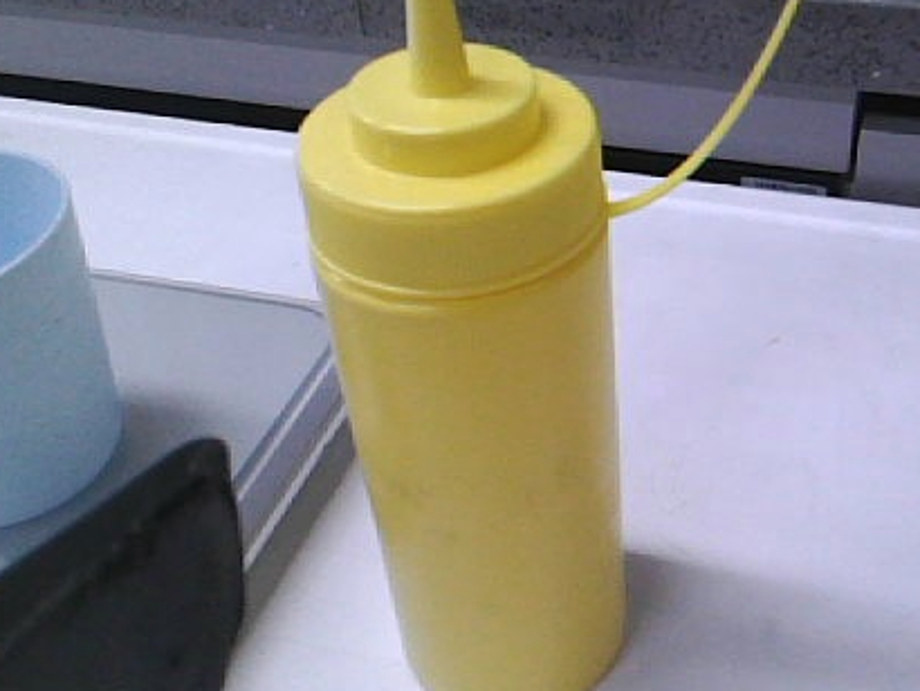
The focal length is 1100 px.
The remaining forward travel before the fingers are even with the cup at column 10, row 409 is 0.144 meters.
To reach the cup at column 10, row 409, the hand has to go left.
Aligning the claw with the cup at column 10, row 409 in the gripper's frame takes 0.153 meters to the left and 0.072 meters down.
